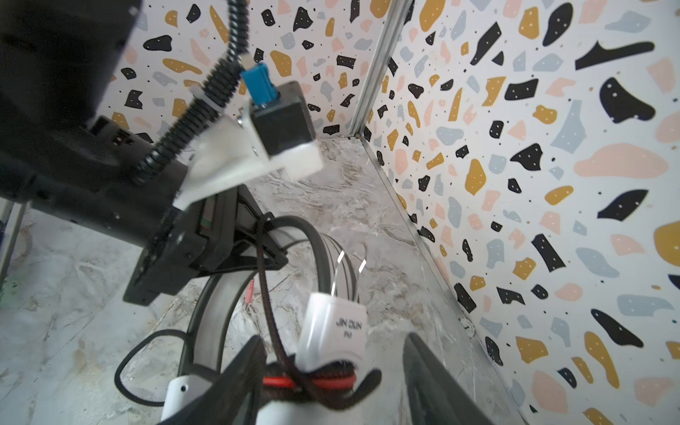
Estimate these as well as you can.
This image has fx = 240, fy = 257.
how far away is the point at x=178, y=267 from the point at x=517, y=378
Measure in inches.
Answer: 22.9 inches.
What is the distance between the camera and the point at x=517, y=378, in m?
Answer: 0.437 metres.
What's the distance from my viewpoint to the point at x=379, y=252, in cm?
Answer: 52.7 centimetres.
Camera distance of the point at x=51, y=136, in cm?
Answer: 10.0 centimetres.
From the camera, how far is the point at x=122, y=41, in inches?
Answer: 3.7 inches.
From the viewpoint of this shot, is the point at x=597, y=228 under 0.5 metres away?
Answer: Yes.
